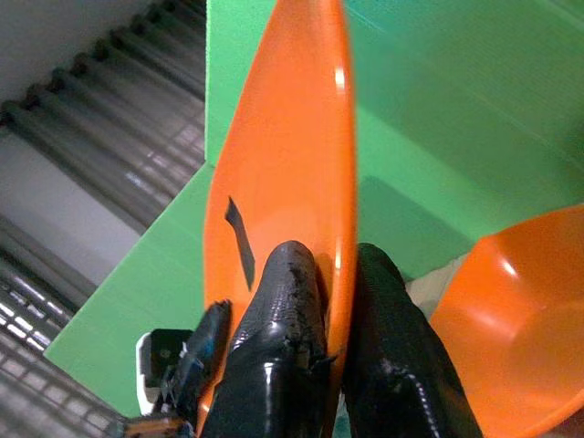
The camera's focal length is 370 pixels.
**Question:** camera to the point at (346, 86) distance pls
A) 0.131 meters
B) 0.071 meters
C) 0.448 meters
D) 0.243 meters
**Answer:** B)

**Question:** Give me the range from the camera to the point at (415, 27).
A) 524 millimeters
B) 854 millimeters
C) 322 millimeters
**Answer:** C)

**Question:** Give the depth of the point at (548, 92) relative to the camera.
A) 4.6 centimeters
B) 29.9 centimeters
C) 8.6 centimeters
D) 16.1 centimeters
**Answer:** B)

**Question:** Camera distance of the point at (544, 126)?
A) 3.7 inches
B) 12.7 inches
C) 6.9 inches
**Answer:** B)

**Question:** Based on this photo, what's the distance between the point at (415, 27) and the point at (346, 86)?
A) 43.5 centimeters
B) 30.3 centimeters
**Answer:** B)

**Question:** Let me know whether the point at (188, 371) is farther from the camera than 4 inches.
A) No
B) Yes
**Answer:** B)

